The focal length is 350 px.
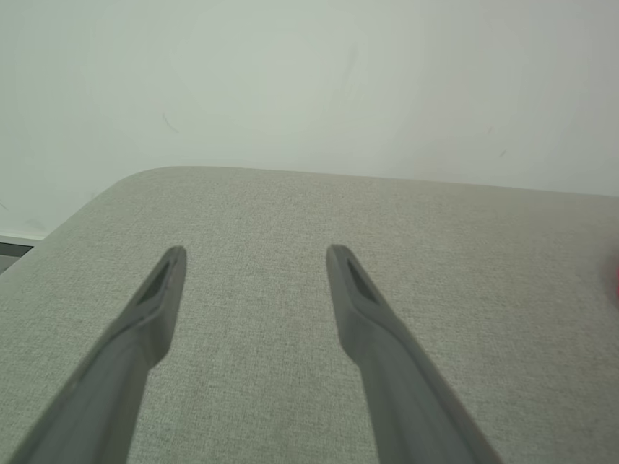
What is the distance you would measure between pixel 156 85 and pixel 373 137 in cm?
38.2

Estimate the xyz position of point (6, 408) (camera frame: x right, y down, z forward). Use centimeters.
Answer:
(-18.0, 10.6, 17.6)

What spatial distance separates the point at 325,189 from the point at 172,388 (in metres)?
0.29

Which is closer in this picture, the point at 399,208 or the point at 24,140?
the point at 399,208

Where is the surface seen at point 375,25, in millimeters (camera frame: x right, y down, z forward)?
(96, -303, 545)

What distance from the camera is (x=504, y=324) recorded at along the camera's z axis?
258mm

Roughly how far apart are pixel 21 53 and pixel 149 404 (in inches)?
27.58

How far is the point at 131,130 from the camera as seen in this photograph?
62.0 cm

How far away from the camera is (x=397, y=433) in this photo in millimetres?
68

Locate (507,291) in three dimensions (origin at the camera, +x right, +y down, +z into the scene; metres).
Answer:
(0.147, 0.046, 0.285)

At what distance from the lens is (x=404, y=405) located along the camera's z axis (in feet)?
0.23

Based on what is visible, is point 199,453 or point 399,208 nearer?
point 199,453

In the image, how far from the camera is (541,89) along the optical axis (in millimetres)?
582

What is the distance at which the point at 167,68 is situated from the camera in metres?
0.57

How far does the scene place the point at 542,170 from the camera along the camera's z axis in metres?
0.64

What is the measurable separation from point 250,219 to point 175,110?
0.37m

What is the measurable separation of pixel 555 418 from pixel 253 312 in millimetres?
186

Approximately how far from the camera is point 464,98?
1.938 feet

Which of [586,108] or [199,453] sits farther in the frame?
[586,108]

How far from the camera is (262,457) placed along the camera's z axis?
0.17 m

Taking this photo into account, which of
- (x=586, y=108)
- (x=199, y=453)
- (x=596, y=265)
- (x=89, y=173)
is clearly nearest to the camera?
(x=199, y=453)

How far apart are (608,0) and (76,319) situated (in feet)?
2.46

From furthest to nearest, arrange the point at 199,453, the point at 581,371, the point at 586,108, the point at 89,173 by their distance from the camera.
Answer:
the point at 89,173
the point at 586,108
the point at 581,371
the point at 199,453
